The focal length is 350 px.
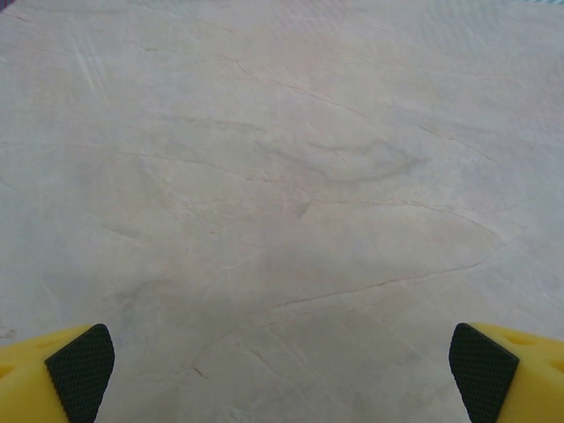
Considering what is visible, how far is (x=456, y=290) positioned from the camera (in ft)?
0.512

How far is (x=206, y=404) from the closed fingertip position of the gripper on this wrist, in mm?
55

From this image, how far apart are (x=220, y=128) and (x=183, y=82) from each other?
0.054 m

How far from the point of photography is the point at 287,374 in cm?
13.3

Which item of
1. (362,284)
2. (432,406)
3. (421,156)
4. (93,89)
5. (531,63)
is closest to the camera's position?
(432,406)

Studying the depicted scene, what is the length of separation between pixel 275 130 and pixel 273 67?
68mm

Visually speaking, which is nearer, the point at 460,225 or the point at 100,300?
the point at 100,300

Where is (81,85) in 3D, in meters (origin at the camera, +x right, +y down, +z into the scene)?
(-0.130, -0.084, 0.228)

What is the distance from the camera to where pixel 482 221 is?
17.9 centimetres

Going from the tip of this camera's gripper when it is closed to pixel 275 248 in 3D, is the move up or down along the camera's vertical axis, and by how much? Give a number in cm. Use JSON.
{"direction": "up", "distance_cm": 1.8}

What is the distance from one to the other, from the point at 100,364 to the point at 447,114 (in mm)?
236

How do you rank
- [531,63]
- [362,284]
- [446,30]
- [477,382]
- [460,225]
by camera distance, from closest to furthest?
[477,382] → [362,284] → [460,225] → [531,63] → [446,30]

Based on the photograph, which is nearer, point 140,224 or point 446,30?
point 140,224

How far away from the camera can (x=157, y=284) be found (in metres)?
0.151

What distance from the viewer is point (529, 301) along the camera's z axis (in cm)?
15.4

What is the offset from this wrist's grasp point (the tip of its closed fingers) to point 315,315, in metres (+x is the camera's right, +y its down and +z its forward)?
(0.016, 0.008, 0.054)

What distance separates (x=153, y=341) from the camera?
0.451 ft

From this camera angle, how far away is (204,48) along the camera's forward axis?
260 millimetres

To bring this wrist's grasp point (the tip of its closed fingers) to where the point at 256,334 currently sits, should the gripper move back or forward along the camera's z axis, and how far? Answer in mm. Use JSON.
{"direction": "forward", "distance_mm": 48}

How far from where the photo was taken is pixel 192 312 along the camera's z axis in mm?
145

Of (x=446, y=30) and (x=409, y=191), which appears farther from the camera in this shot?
(x=446, y=30)

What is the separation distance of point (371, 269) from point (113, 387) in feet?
0.382

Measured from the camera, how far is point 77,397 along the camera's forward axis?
7.9cm

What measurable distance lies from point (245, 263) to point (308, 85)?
142 mm

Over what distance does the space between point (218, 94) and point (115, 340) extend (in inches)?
6.32

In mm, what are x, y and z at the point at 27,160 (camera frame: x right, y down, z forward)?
(-137, -29, 188)

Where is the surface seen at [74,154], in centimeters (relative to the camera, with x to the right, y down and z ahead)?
(-11.4, -3.3, 19.3)
